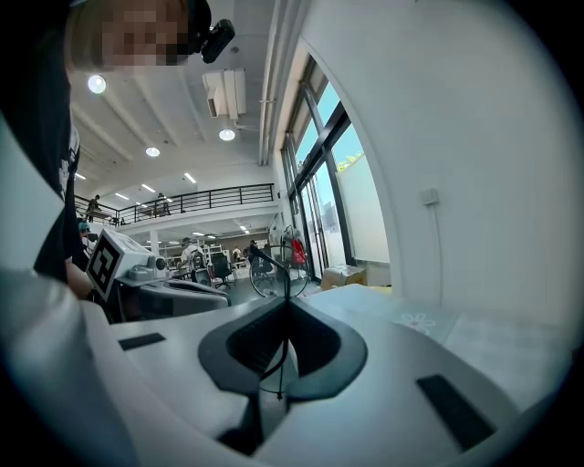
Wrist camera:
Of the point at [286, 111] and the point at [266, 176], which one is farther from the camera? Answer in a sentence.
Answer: In this photo, of the point at [266, 176] and the point at [286, 111], the more distant one is the point at [266, 176].
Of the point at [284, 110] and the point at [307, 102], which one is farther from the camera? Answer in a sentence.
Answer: In this photo, of the point at [307, 102] and the point at [284, 110], the more distant one is the point at [284, 110].
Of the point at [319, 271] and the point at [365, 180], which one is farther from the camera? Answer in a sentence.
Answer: In this photo, of the point at [365, 180] and the point at [319, 271], the more distant one is the point at [319, 271].
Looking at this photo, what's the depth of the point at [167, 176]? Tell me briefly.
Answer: The point at [167, 176] sits 452 centimeters from the camera.
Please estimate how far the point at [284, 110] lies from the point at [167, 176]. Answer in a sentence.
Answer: Measured in 3D, the distance from the point at [284, 110] to the point at [167, 176] is 542 centimeters.
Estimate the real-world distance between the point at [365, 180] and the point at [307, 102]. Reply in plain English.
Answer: Straight-line distance, the point at [365, 180] to the point at [307, 102]: 219 centimeters.
